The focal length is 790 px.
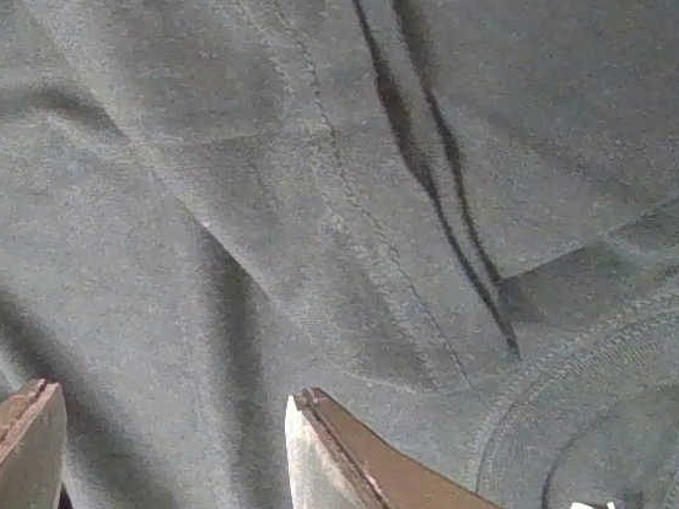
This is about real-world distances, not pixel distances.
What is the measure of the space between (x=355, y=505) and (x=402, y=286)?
136 millimetres

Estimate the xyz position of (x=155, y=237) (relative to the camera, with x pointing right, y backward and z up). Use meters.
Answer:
(-0.059, -0.249, 0.006)

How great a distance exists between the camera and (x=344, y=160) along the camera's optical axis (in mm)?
208

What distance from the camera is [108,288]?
270 millimetres

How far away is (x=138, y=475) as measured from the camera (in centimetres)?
32.4

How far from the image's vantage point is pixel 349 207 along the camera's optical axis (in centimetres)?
21.5

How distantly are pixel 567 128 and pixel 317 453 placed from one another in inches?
4.16

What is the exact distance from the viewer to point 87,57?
7.30 inches

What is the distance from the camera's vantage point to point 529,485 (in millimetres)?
254

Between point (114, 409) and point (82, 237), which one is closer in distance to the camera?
point (82, 237)

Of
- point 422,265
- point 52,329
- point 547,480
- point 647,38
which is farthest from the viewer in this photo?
point 52,329

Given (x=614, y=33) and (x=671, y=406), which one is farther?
(x=671, y=406)

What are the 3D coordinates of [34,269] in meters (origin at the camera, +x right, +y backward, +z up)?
(-0.112, -0.278, -0.005)

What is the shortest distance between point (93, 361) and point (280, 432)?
7.9 centimetres

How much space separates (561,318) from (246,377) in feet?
0.348

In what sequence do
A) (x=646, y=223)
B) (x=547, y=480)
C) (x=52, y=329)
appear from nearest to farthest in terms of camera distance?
(x=646, y=223)
(x=547, y=480)
(x=52, y=329)

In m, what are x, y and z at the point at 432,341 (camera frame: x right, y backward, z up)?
(0.025, -0.231, -0.025)

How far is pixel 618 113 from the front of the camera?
182mm

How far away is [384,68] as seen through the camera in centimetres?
19.2

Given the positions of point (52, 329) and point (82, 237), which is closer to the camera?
point (82, 237)

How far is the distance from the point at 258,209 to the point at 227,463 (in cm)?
12.7

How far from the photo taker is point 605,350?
0.217m

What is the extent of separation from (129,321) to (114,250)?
0.031 metres
